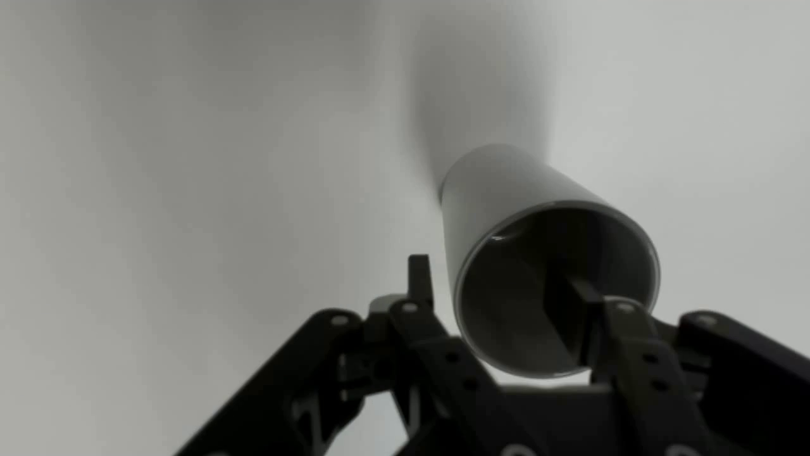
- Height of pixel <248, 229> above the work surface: 0.0 in
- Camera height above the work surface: 11.2 in
